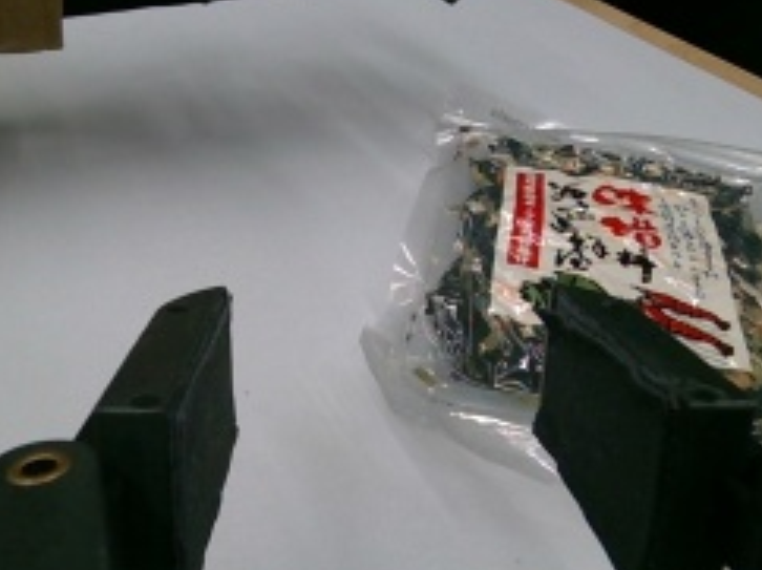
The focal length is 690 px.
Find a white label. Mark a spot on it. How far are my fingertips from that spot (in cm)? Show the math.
Where the fingertips would meet: at (383, 329), depth ≈ 11.2 cm
White label: at (612, 231), depth ≈ 31.1 cm
Ahead = object depth - fingertip depth = 31.1 - 11.2 = 19.9 cm
Right of the fingertips ≈ 12.0 cm
Down from the fingertips ≈ -3.3 cm
Total distance = sqrt(ahead^2 + right^2 + down^2) = sqrt(19.9^2 + 12.0^2 + (-3.3)^2) = 23.5 cm
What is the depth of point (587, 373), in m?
0.087
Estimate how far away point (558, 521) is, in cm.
22.3
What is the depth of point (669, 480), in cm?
7.1
